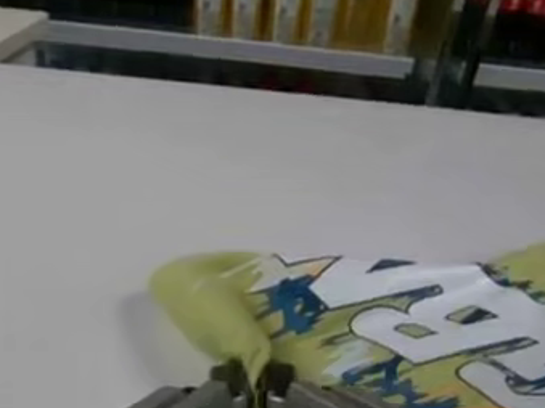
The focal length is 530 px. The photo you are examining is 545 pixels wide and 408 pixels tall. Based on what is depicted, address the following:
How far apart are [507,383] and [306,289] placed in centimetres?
10.1

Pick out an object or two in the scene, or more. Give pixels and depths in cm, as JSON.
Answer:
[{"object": "T-shirt", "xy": [460, 342], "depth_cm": 26.2}]

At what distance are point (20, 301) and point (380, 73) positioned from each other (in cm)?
93.4

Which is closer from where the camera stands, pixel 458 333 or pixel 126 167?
pixel 458 333

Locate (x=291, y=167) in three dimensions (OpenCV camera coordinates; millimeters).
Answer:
(14, -28, 424)

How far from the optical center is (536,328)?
27.8 cm

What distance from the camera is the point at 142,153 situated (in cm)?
41.3

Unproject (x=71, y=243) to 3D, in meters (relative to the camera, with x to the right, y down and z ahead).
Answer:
(-0.118, 0.023, 0.300)

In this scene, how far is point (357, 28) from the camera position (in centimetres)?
105.2

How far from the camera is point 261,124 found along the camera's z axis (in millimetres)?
495

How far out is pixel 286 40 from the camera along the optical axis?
41.11 inches

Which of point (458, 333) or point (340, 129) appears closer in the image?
point (458, 333)

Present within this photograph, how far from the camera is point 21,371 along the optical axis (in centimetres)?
21.4

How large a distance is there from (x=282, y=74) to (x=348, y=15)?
0.200 metres

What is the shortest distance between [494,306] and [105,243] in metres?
0.219

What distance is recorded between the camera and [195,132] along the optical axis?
0.459m

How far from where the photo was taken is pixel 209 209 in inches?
13.94

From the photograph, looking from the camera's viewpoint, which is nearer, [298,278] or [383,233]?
[298,278]
